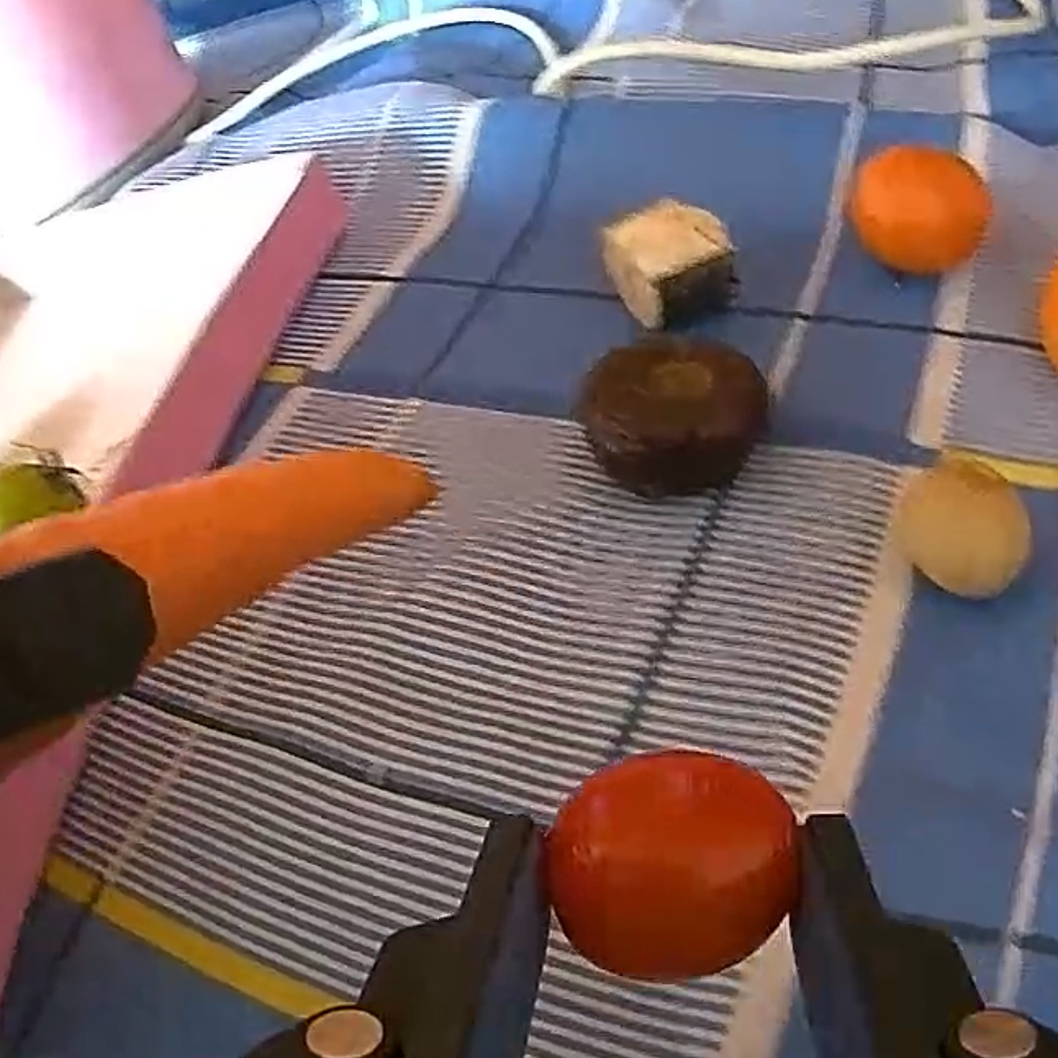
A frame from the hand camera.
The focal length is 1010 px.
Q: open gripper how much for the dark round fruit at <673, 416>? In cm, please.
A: 4.3 cm
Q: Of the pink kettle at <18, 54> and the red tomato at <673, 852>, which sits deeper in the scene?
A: The pink kettle
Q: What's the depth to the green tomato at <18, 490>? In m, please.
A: 0.223 m
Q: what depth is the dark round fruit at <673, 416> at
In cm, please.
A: 22.0 cm
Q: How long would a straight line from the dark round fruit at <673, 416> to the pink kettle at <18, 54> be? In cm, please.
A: 36.8 cm
